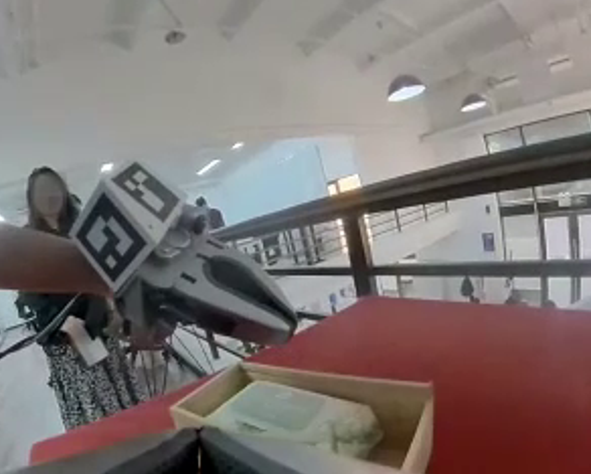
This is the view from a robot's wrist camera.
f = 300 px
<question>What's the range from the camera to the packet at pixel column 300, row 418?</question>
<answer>About 0.25 m from the camera.</answer>
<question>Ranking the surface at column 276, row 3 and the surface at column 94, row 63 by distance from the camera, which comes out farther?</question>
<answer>It would be the surface at column 276, row 3.</answer>
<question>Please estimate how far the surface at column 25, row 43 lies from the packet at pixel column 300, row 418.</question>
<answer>Estimated: 3.89 m.</answer>
